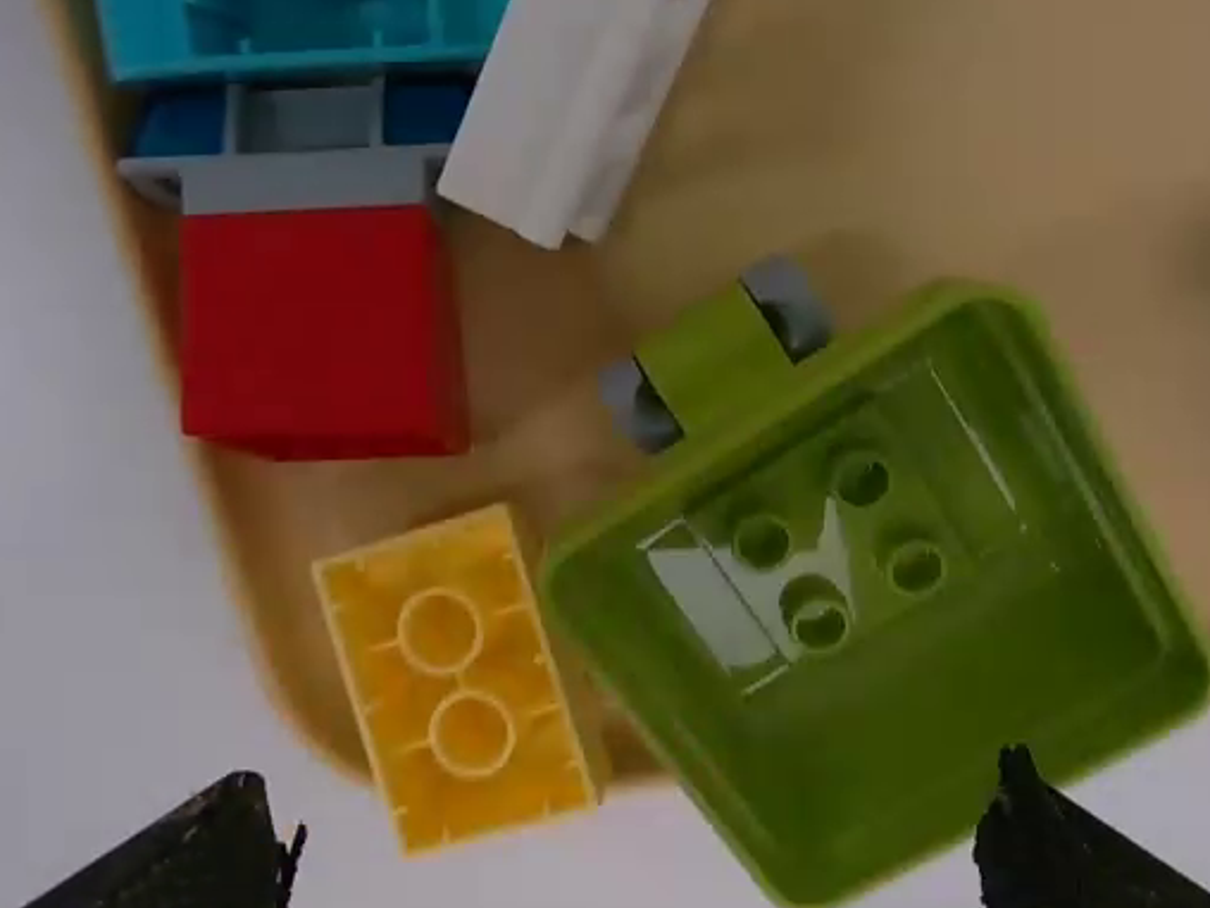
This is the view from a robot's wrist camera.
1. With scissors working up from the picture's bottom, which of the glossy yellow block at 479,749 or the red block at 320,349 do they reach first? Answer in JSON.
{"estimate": "the glossy yellow block"}
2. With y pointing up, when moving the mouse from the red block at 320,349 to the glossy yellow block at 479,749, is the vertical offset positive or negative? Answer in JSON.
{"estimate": "negative"}
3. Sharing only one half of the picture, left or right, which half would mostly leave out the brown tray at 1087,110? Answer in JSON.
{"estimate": "left"}
